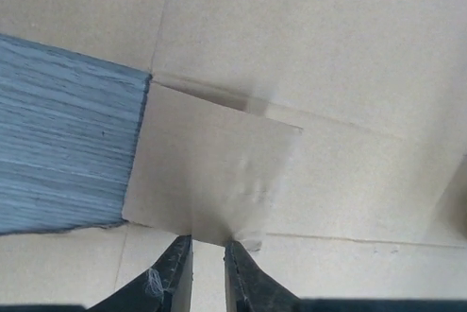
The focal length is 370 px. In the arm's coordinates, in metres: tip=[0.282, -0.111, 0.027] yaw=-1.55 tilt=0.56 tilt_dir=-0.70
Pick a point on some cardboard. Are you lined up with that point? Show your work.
Cardboard: pixel (210, 162)
Where the gripper would land: (190, 221)
Error right in the picture ≈ 0.010 m
Error up in the picture ≈ 0.027 m
Picture right, in the arm's axes = (cos(yaw), sin(yaw)) = (cos(-1.55), sin(-1.55)) = (0.021, -1.000)
Picture up, in the arm's axes = (-sin(yaw), cos(yaw)) = (1.000, 0.021)
Move = error right × picture right + error up × picture up = 0.010 × (0.021, -1.000) + 0.027 × (1.000, 0.021) = (0.027, -0.009) m
Goal = tip + move = (0.282, -0.111) + (0.027, -0.009) = (0.309, -0.120) m
Distance to move = √(0.027² + (-0.009)²) = 0.028 m
Lined up (within 0.02 m)? 0.028 ≥ 0.02, so no
